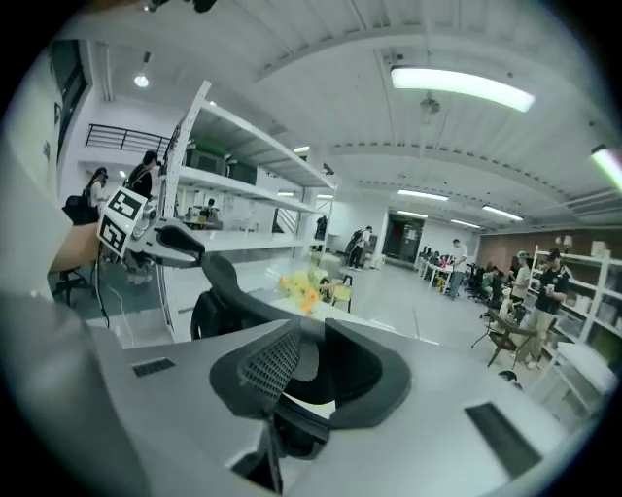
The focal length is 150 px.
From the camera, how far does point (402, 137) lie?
71.41 inches

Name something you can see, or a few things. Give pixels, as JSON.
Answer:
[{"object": "backrest", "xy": [219, 282]}]

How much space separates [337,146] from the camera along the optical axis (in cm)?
265.9

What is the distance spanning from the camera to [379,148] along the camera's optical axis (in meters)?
2.252

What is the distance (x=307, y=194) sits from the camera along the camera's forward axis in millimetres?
2480

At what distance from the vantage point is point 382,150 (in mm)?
2236

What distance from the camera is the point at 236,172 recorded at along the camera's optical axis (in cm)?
100.6

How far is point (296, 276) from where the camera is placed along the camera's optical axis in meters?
0.579

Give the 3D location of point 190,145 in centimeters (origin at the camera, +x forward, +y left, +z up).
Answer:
(67.6, 78.1, 66.9)

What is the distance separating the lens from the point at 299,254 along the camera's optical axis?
2.671 m
